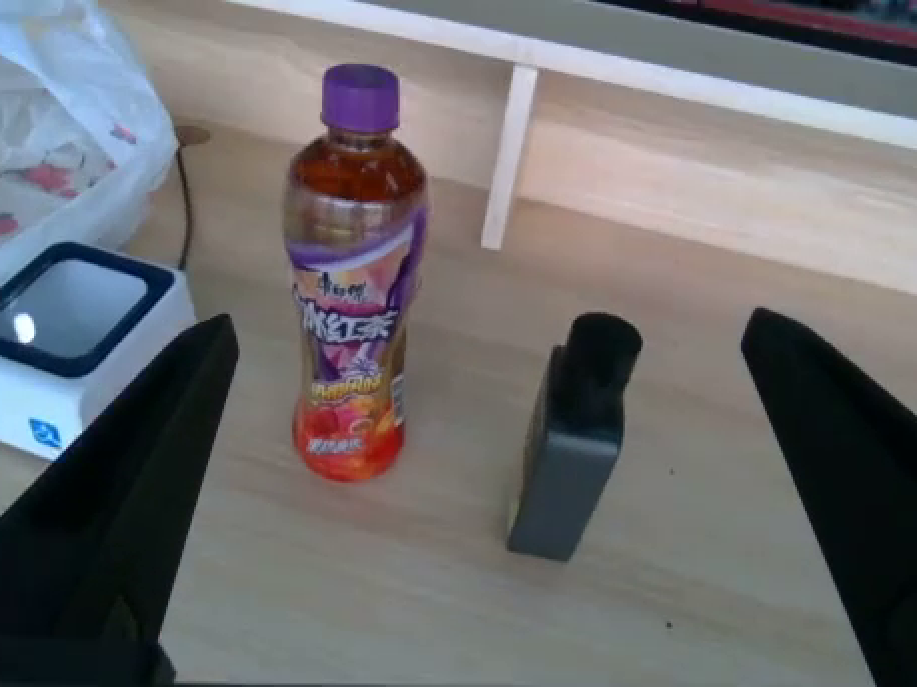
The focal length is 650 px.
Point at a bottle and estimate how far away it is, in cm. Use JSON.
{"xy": [358, 180], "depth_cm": 24.5}
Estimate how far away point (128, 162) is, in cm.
45.4
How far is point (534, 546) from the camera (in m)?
0.341
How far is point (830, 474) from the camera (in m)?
0.101
